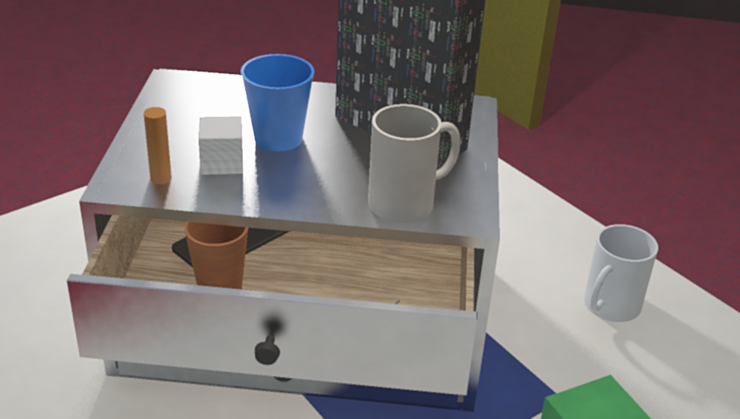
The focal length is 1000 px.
<question>Next, the distance between the cylinder seen at 157,145 and the mug seen at 619,277. In m, please. Tell me briefly.</question>
<answer>Roughly 0.66m.</answer>
<question>Of the mug seen at 619,277 and the cylinder seen at 157,145, which one is farther from the camera? Tell me briefly.</question>
<answer>The mug, by depth.</answer>
<question>Give the 3D distance separating point 257,301 and the cup seen at 277,105. In m, please. Tell me briefly.</question>
<answer>About 0.26m, straight-line.</answer>
<question>Estimate the true distance between point 454,291 and point 667,257. In m, please. Answer in a sentence.</question>
<answer>I'd say 1.79m.</answer>
